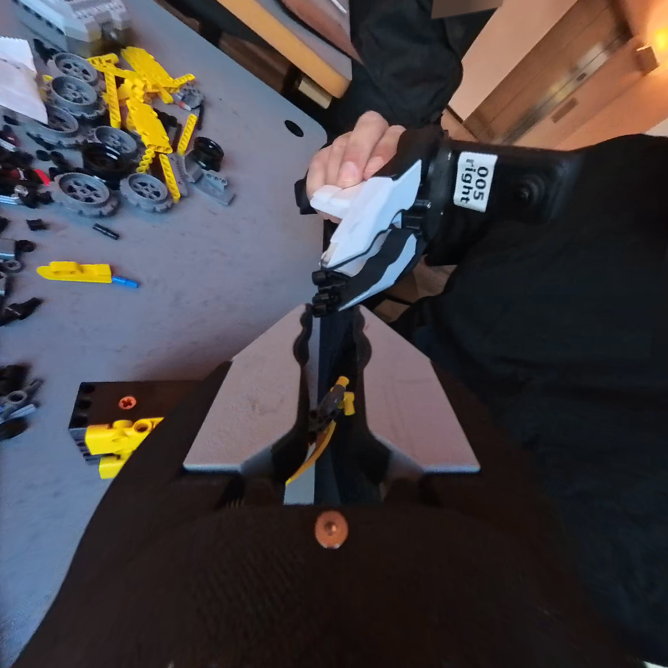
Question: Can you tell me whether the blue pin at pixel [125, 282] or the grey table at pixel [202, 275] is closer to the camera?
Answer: The blue pin is closer to the camera.

